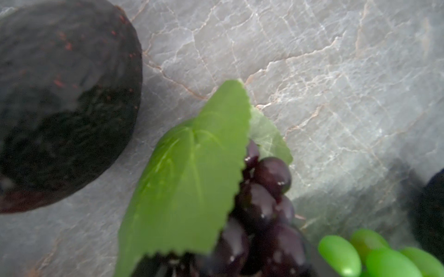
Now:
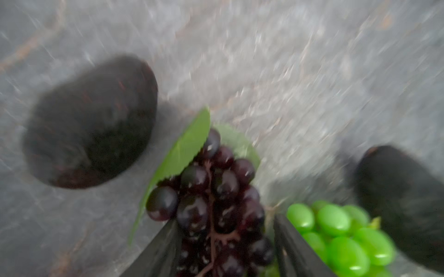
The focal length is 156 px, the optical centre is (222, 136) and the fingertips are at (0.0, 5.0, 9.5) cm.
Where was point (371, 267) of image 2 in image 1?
out of view
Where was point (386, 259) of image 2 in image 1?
out of view
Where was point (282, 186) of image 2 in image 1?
[313, 203]
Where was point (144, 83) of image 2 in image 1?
[115, 44]
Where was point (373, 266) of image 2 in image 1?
out of view
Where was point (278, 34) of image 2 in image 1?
out of view
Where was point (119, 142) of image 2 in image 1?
[70, 145]
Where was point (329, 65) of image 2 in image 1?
[401, 29]
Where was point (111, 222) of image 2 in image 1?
[87, 234]
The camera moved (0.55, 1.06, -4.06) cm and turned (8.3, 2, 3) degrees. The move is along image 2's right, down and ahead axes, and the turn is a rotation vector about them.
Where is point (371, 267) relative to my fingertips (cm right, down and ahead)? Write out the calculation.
In image 1: out of view, so can't triangulate
Depth by eye ≈ 8.0 cm
Right of the camera ≈ 7.7 cm
Down from the camera ≈ 6.4 cm
From the fingertips = (right, down, depth) - fingertips = (7.7, 6.4, 8.0) - (0.0, 5.0, 9.5) = (7.7, 1.4, -1.5) cm
Between the fingers? no
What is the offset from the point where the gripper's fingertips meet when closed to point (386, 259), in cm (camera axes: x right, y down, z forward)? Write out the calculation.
In image 1: out of view, so can't triangulate
Depth by eye ≈ 7.9 cm
Right of the camera ≈ 8.3 cm
Down from the camera ≈ 5.9 cm
From the fingertips = (right, down, depth) - fingertips = (8.3, 5.9, 7.9) - (0.0, 5.0, 9.5) = (8.3, 0.9, -1.6) cm
Between the fingers? no
